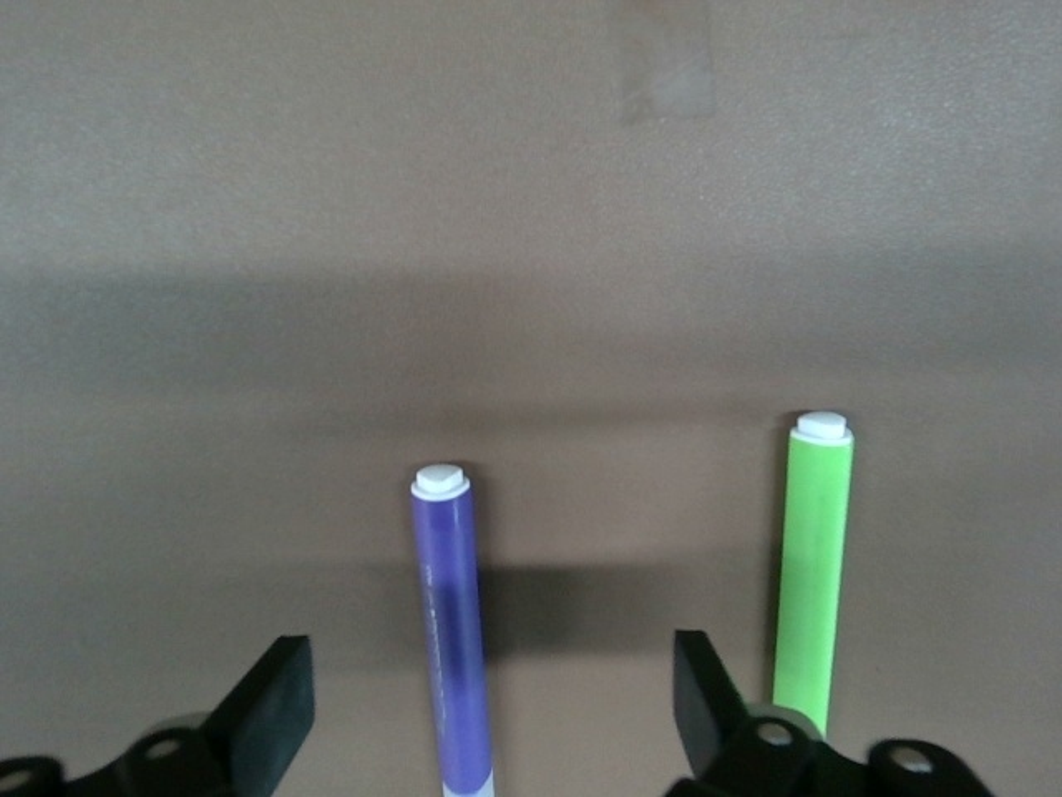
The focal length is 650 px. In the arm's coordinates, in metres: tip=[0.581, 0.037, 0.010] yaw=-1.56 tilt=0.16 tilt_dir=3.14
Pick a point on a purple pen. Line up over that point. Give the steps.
Purple pen: pixel (452, 631)
Spot straight below the gripper: (500, 604)
Gap right in the picture ≈ -0.013 m
Gap up in the picture ≈ -0.003 m
Picture right, in the arm's axes = (cos(yaw), sin(yaw)) = (cos(-1.56), sin(-1.56)) = (0.011, -1.000)
Picture up, in the arm's axes = (-sin(yaw), cos(yaw)) = (1.000, 0.011)
Move = gap right * picture right + gap up * picture up = -0.013 * (0.011, -1.000) + (-0.003) * (1.000, 0.011) = (-0.003, 0.013) m
Target = tip + move = (0.581, 0.037) + (-0.003, 0.013) = (0.578, 0.050) m
Distance to move = sqrt((-0.003)^2 + 0.013^2) = 0.013 m
Lined up already (within 0.02 m)? 0.013 < 0.02, so yes
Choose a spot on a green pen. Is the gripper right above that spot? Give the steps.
Green pen: pixel (817, 567)
Spot straight below the gripper: (500, 604)
Gap right in the picture ≈ 0.087 m
Gap up in the picture ≈ 0.013 m
Picture right, in the arm's axes = (cos(yaw), sin(yaw)) = (cos(-1.56), sin(-1.56)) = (0.011, -1.000)
Picture up, in the arm's axes = (-sin(yaw), cos(yaw)) = (1.000, 0.011)
Move = gap right * picture right + gap up * picture up = 0.087 * (0.011, -1.000) + 0.013 * (1.000, 0.011) = (0.014, -0.087) m
Target = tip + move = (0.581, 0.037) + (0.014, -0.087) = (0.595, -0.050) m
Distance to move = sqrt(0.014^2 + (-0.087)^2) = 0.088 m
Lined up (within 0.02 m)? 0.088 >= 0.02, so no
